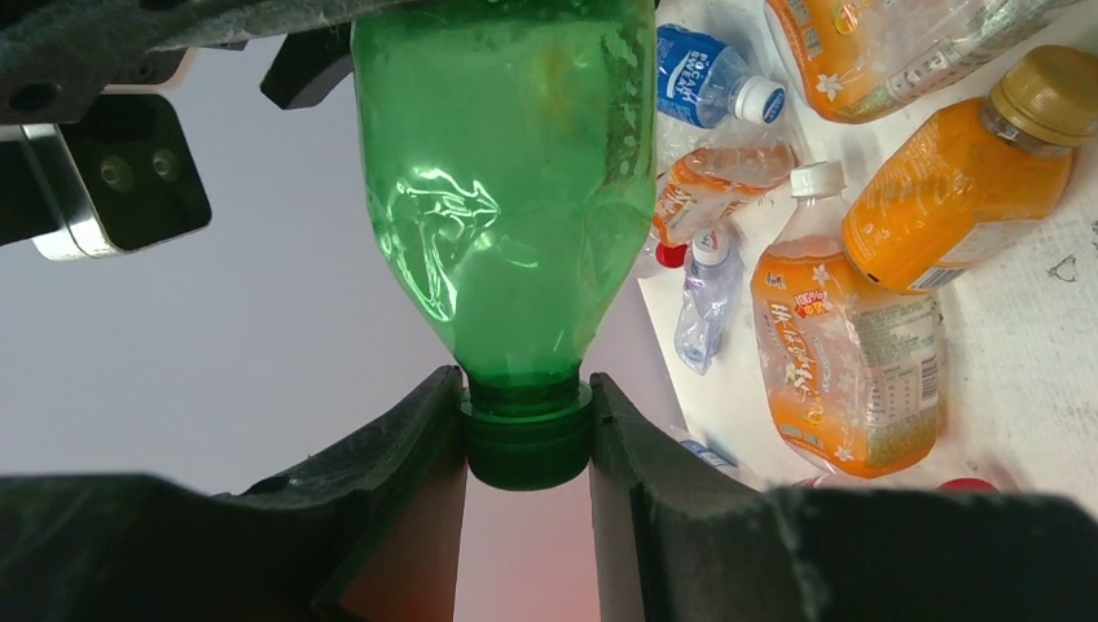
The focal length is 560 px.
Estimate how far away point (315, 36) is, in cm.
15.9
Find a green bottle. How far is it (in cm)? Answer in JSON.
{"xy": [505, 87], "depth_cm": 9.3}
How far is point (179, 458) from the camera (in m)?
0.698
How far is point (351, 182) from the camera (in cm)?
77.5
